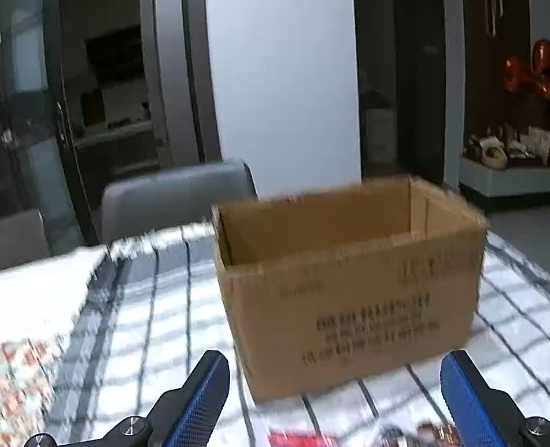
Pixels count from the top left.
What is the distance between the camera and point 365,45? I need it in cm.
334.3 centimeters

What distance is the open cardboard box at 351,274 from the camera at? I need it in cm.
26.2 centimeters

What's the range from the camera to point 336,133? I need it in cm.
148.8 centimeters

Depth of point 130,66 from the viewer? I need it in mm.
3173 millimeters

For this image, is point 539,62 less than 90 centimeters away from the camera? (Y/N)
N

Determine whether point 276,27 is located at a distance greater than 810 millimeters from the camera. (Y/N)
Y

